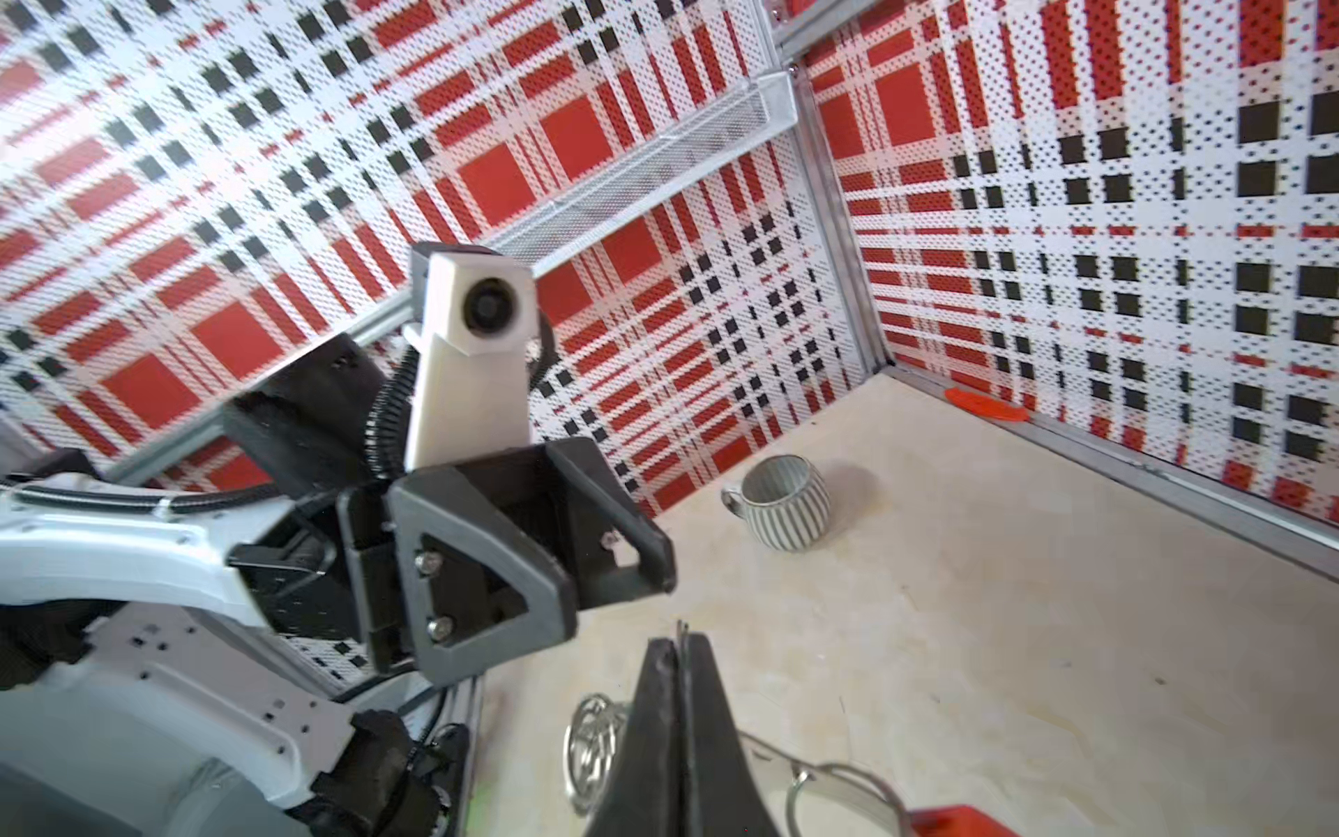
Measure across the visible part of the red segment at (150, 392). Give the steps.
True span: about 6.6 cm
Edge pixels: (132, 411), (171, 372)
Apparent span = sqrt((171 - 132)^2 + (411 - 372)^2) = 55 px
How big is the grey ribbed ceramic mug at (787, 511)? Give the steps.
True span: about 10.8 cm
Edge pixels: (754, 466), (811, 543)
Apparent span = sqrt((811 - 754)^2 + (543 - 466)^2) = 96 px
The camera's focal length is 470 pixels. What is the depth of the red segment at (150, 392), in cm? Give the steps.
Depth = focal length * true span / apparent span = 470 * 6.6 / 55 = 56.4 cm
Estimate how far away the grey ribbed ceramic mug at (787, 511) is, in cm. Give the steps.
Depth = focal length * true span / apparent span = 470 * 10.8 / 96 = 52.9 cm
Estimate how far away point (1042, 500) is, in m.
0.455
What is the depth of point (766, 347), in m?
0.759
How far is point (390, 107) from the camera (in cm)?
53.7
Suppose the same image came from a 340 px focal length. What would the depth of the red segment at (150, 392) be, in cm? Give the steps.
Depth = focal length * true span / apparent span = 340 * 6.6 / 55 = 40.8 cm
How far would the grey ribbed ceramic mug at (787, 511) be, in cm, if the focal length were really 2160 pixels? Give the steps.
Depth = focal length * true span / apparent span = 2160 * 10.8 / 96 = 243.0 cm
